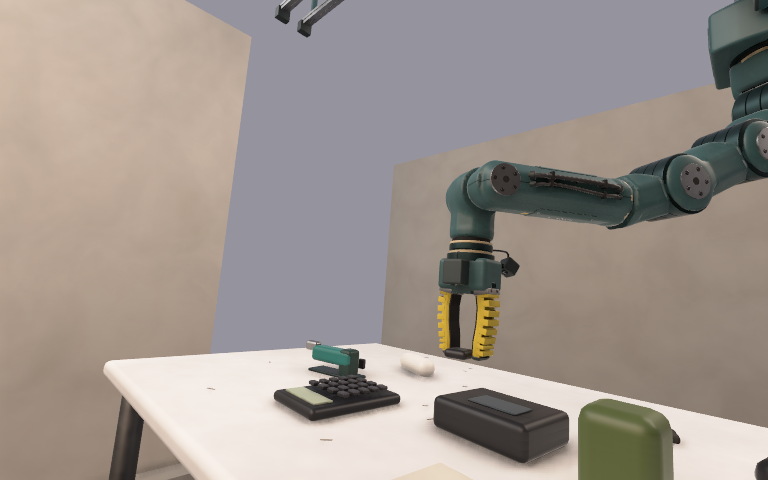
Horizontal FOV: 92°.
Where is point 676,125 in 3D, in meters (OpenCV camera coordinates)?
(1.639, -0.642, 2.089)

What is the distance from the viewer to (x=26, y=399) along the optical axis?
1.465m

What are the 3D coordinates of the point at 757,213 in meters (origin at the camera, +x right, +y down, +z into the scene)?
(1.811, -0.129, 1.808)

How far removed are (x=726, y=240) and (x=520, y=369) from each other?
1338mm

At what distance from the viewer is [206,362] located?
1035mm

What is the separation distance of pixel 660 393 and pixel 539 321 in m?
0.710

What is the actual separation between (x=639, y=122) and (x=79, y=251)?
9.813 ft

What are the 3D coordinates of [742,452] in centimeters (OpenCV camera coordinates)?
(62.2, 36.9, 64.7)

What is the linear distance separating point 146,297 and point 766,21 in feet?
7.210

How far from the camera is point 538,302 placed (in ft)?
8.141

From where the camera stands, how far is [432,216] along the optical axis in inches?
126.94

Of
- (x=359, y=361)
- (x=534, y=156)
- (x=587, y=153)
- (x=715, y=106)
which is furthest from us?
(x=534, y=156)

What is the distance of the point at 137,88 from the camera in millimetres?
1780

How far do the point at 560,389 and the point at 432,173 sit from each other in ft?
8.149

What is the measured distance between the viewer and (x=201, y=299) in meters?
1.943

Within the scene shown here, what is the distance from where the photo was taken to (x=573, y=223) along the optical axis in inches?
94.45

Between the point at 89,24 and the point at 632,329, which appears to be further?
the point at 632,329

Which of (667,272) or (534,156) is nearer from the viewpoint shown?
(667,272)

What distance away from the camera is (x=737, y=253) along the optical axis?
1837mm

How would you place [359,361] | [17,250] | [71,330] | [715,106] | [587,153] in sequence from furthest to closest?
1. [587,153]
2. [715,106]
3. [71,330]
4. [17,250]
5. [359,361]

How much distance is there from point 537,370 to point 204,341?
6.617 ft

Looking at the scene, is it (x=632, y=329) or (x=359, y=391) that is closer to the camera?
(x=359, y=391)

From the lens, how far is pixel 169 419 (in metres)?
0.611
